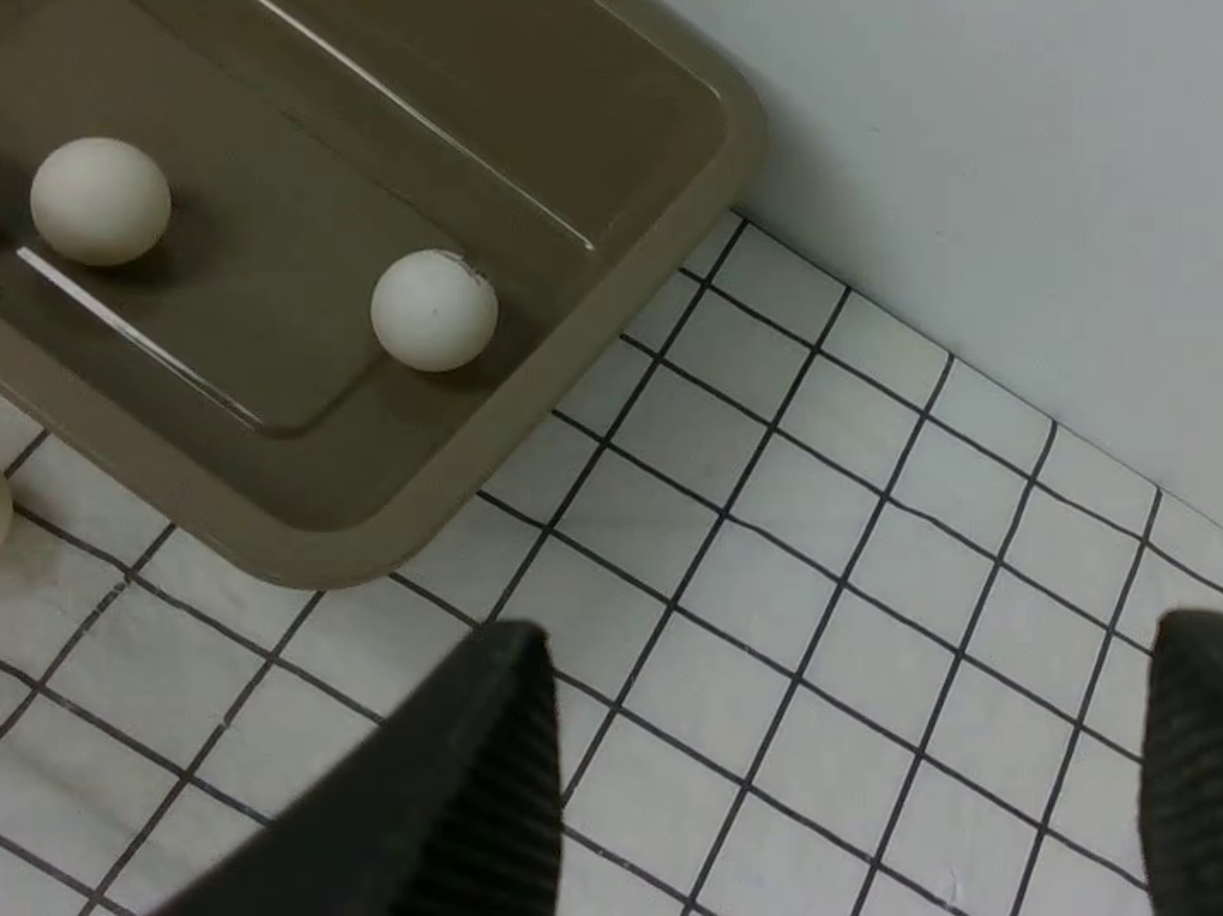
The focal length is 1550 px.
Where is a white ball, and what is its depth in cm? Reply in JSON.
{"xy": [432, 310], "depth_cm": 49.1}
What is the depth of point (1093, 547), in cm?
57.4
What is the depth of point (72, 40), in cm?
54.2
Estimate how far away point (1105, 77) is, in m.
0.477
